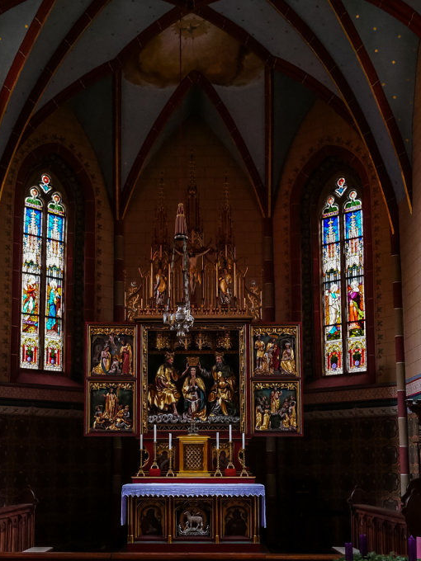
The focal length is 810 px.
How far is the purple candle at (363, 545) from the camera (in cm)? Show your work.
Opposite edges: (362, 533), (363, 556)
Real size ≈ 20.1 cm
Size in pixels = √((363 - 362)² + (556 - 533)²) = 23 px
Distance = focal length · real size / size in pixels = 810 · 20.1 / 23 = 707.9 cm
